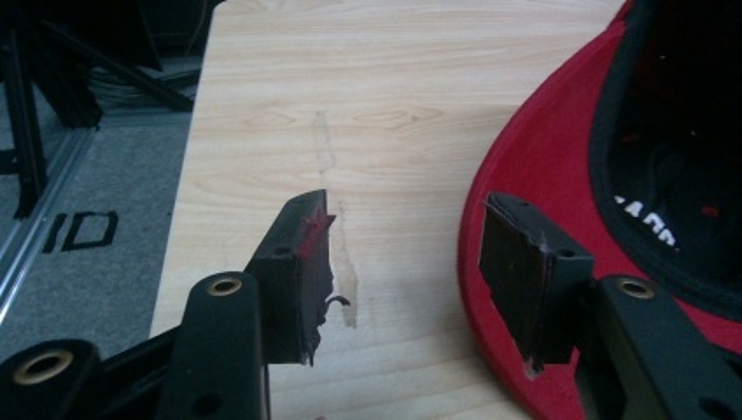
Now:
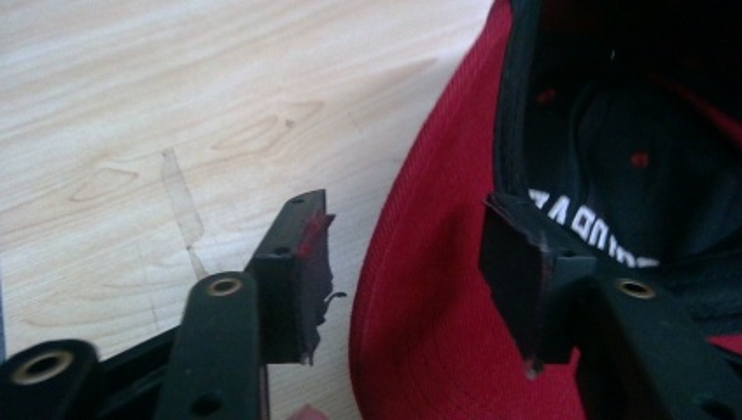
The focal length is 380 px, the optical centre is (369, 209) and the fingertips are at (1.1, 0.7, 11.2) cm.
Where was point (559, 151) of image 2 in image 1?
[639, 170]
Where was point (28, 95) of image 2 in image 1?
[233, 60]
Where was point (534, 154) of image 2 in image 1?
[616, 167]
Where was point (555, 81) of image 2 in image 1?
[640, 131]
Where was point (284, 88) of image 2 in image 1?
[415, 97]
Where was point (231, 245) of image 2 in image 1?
[353, 179]
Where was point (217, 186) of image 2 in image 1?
[351, 141]
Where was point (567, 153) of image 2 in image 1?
[646, 173]
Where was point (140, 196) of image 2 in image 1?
[293, 133]
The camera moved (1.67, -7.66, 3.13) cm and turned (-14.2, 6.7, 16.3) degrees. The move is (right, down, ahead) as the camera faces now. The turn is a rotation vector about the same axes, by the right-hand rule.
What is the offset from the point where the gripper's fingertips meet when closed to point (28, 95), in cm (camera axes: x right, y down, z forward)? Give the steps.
Match in image 1: (233, 60)
Lens distortion: small
Corrected for the turn = (233, 60) rotated by (14.2, -6.7, -16.3) degrees = (99, -12)
Parallax in y = -12 − 95 = -107 px
Pixels from centre = -12 − 209 = -221 px
Depth = (focal length × move down − pixels from centre × move ahead) ÷ parallax = (380 × (-7.66) − (-221) × 3.13) ÷ (-107) = (-2910.8 − (-691.73)) ÷ (-107) = -2219.07 ÷ (-107) = 20.7 cm
Right of the camera ≈ -18.7 cm
Down from the camera ≈ -6.3 cm
From the fingertips = (right, down, depth) − fingertips = (-18.7, -6.3, 20.7) − (1.1, 0.7, 11.2) = (-19.8, -7.0, 9.5) cm
Between the fingers? no
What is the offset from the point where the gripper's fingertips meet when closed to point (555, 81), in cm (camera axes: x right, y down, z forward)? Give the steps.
Match in image 1: (640, 131)
Lens distortion: small
Corrected for the turn = (640, 131) rotated by (14.2, -6.7, -16.3) degrees = (557, -36)
Parallax in y = -36 − 81 = -117 px
Pixels from centre = -36 − 209 = -245 px
Depth = (focal length × move down − pixels from centre × move ahead) ÷ parallax = (380 × (-7.66) − (-245) × 3.13) ÷ (-117) = (-2910.8 − (-766.85)) ÷ (-117) = -2143.95 ÷ (-117) = 18.3 cm
Right of the camera = (x − centre x) × depth ÷ focal length = (555 − 369) × 18.3 ÷ 380 = 9.0 cm
Down from the camera = (y − centre y) × depth ÷ focal length = (81 − 209) × 18.3 ÷ 380 = -6.2 cm
From the fingertips = (right, down, depth) − fingertips = (9.0, -6.2, 18.3) − (1.1, 0.7, 11.2) = (7.9, -6.9, 7.1) cm
Between the fingers? no
